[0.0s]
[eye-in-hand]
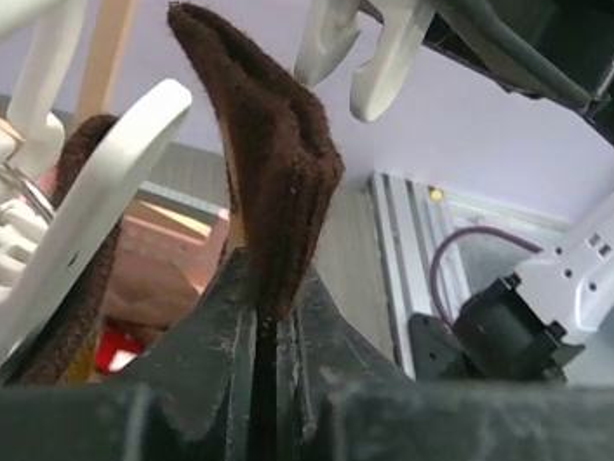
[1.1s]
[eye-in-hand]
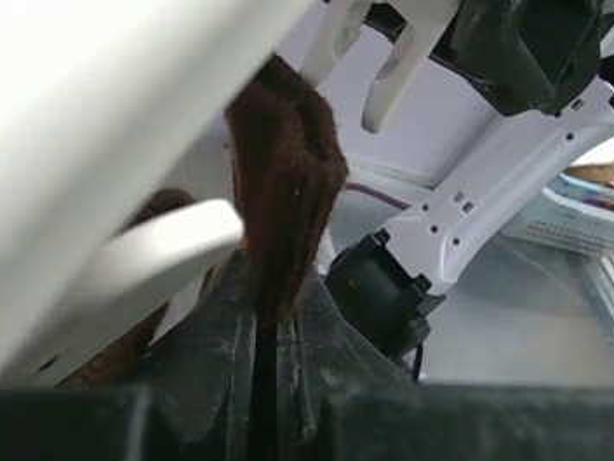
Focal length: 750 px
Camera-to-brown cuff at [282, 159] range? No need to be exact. Close to 12 cm.
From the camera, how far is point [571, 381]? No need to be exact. Approximately 85 cm.
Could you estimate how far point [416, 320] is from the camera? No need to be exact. 58 cm from the camera.
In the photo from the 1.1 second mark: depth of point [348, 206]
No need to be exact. 87 cm from the camera.
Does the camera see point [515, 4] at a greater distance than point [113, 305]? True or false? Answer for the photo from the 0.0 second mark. false
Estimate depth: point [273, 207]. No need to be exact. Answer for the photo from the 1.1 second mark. Roughly 12 cm from the viewpoint.
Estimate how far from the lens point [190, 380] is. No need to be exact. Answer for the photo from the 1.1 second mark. It's 8 cm away.
